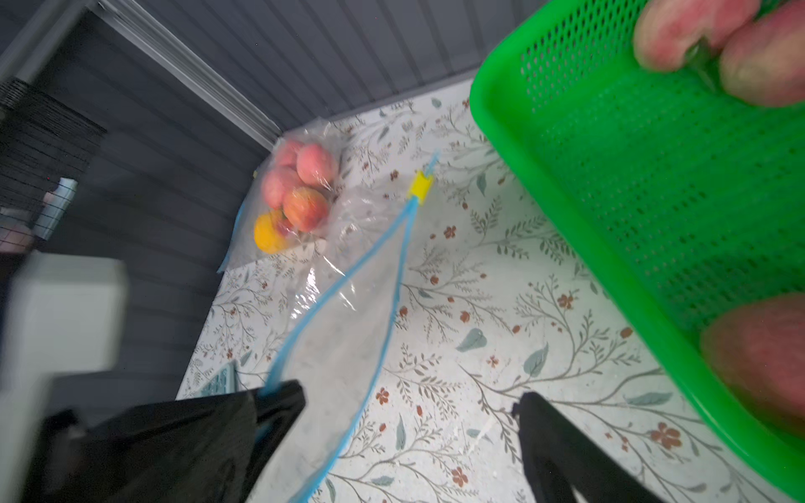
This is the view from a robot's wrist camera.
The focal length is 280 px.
What's farther from the viewpoint: the green perforated plastic basket or the round pink peach at (317, 166)?

round pink peach

Planning a pinch grasp: is the round pink peach at (317, 166) narrower than the 4.3 cm finger gap? Write 1 for yes and 0 for no.

0

